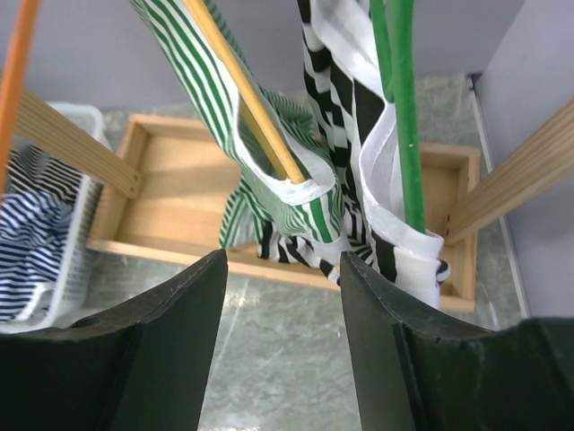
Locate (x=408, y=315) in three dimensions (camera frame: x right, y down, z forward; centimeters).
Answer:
(2.6, 2.3, 7.9)

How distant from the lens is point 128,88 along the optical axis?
0.62m

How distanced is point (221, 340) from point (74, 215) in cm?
27.8

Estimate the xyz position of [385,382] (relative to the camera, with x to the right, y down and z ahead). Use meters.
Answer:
(0.019, 0.036, 0.074)

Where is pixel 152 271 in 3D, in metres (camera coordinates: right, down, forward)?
(-0.231, 0.094, 0.570)

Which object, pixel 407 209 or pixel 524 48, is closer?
pixel 407 209

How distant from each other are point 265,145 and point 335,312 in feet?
1.33

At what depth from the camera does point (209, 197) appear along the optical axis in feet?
1.94

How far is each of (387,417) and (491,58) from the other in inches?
26.31

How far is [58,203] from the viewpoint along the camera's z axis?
486 millimetres

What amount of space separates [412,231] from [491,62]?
593 millimetres

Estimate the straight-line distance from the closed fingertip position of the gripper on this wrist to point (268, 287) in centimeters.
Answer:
40.6

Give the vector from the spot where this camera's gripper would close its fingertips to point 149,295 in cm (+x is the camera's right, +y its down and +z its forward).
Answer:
(-3.4, 0.4, -5.5)

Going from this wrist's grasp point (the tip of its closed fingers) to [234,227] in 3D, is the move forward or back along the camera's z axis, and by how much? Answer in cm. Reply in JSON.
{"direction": "forward", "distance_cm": 38.4}

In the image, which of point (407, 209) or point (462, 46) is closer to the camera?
point (407, 209)

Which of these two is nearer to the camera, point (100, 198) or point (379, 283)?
point (379, 283)

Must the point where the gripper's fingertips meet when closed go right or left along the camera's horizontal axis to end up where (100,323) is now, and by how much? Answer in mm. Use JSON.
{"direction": "left", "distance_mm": 35}

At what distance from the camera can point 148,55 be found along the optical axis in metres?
0.55

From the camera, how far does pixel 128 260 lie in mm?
580

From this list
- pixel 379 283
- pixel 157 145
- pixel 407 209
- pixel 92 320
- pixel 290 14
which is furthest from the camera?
pixel 157 145

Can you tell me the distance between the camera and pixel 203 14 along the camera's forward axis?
140 millimetres

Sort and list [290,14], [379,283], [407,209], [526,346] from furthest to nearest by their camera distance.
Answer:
1. [290,14]
2. [407,209]
3. [379,283]
4. [526,346]

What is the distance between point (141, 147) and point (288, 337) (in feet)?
1.34

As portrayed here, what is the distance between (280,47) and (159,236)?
36.1cm

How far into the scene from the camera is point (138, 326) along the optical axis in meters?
0.07

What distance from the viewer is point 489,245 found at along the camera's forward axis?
52.7cm

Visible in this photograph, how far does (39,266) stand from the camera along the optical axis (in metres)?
0.49
